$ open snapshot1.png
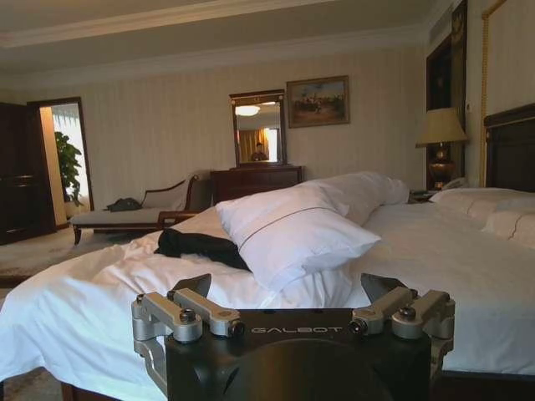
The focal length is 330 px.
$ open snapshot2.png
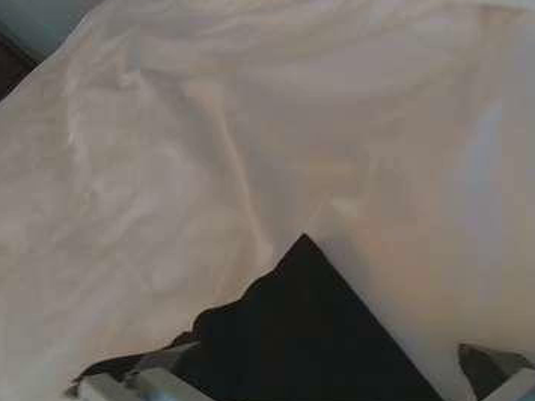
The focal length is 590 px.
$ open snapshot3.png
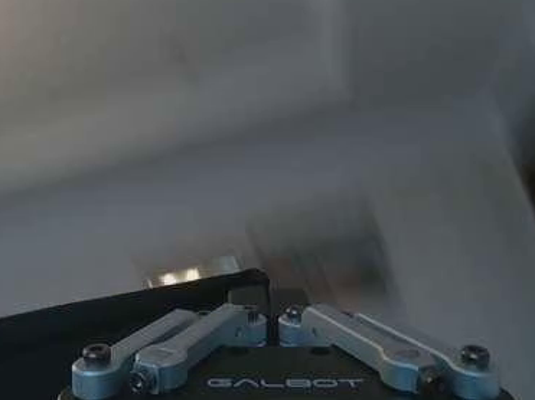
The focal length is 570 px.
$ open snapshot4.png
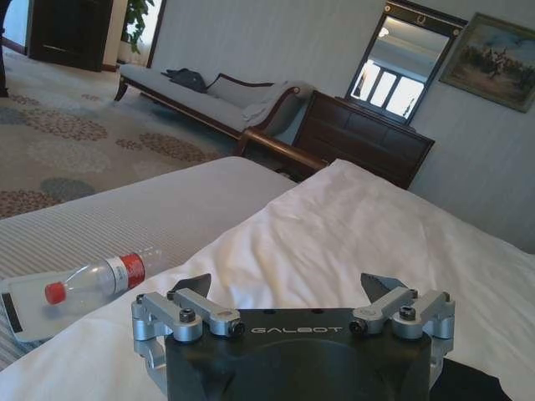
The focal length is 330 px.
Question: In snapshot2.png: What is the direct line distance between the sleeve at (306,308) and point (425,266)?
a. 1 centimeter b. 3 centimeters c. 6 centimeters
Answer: c

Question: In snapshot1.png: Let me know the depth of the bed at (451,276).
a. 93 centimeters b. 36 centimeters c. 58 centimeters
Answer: a

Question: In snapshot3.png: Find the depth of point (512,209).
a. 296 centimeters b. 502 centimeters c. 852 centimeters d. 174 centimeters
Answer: a

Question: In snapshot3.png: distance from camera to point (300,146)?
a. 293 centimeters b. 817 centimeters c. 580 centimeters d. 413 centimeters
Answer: a

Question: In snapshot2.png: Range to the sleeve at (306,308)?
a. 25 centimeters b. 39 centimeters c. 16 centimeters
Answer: a

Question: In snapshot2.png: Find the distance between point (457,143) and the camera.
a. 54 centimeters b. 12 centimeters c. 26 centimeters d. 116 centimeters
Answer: c

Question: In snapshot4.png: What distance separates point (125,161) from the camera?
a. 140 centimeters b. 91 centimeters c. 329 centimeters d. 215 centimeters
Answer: d

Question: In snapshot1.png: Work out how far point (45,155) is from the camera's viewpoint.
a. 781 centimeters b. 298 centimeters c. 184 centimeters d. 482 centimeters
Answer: d

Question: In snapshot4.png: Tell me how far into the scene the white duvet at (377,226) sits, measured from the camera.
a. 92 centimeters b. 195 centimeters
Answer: a

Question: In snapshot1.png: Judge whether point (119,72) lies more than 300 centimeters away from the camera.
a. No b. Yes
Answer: b

